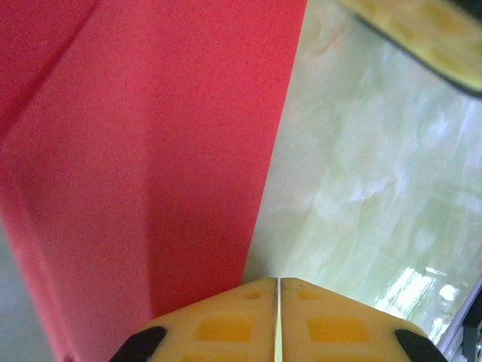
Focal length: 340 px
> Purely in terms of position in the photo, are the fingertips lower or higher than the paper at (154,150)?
lower
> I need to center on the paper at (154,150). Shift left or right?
left
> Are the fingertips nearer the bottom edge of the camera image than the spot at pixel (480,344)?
no
